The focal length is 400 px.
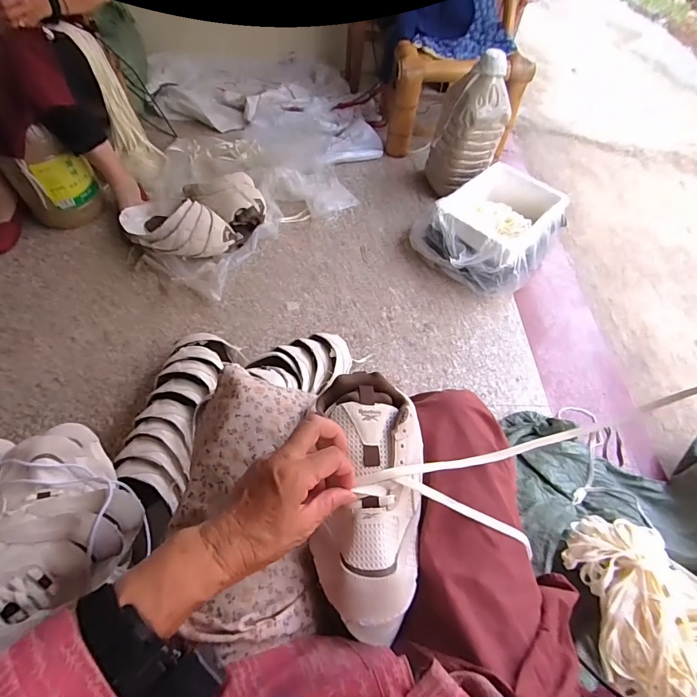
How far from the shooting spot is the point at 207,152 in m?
1.342

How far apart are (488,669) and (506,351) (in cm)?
81.7

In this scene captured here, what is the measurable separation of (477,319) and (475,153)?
21.77 inches

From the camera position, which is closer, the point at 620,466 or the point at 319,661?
the point at 319,661

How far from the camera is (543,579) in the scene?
0.448 meters

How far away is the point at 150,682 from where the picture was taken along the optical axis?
0.244m

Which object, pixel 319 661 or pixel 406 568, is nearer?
pixel 319 661

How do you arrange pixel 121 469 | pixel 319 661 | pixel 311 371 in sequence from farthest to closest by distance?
pixel 311 371 > pixel 121 469 > pixel 319 661

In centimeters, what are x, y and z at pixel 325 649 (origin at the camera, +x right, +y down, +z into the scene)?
(-1.8, 23.9, 31.4)

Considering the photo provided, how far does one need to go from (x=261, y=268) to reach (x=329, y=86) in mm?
1124

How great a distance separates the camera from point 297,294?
3.531ft

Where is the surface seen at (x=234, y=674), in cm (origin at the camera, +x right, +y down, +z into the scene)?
(-8.5, 24.3, 29.5)

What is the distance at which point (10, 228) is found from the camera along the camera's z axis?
1109mm

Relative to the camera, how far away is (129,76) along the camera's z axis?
1413 millimetres

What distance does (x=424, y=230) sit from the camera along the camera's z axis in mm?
1146

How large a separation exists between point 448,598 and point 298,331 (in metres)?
0.751

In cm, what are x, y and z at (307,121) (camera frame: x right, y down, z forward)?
(-15.5, -85.7, 149.3)

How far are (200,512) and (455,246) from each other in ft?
3.085

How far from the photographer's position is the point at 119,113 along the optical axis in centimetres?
119.2

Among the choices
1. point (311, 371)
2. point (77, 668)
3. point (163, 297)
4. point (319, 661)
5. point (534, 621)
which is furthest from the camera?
point (163, 297)

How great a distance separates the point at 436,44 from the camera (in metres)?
1.388

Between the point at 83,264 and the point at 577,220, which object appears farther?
the point at 577,220

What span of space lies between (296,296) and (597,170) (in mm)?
1455
